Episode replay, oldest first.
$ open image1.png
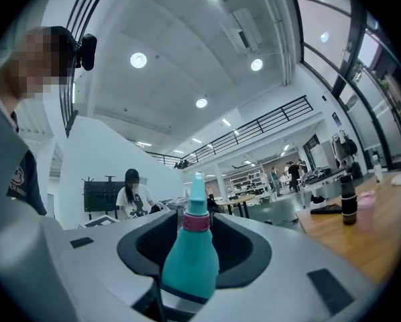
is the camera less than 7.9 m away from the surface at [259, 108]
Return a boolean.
True
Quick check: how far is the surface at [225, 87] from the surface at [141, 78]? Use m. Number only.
3.38
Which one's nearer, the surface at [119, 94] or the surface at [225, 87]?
surface at [119, 94]
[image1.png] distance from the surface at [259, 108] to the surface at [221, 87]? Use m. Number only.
1.92
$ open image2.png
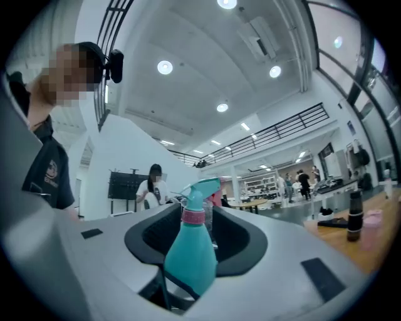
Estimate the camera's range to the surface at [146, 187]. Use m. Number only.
1.45
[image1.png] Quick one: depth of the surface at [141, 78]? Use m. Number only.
2.70
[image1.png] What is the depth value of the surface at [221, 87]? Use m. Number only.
3.78
